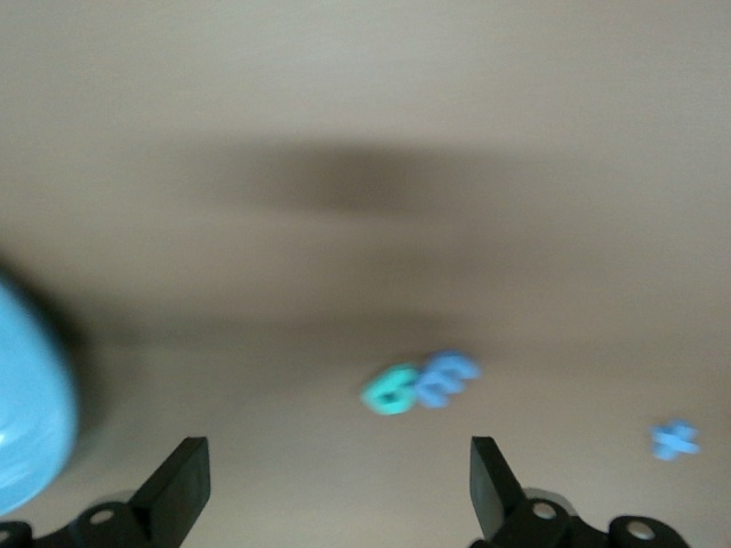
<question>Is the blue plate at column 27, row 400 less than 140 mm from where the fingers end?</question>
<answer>no</answer>
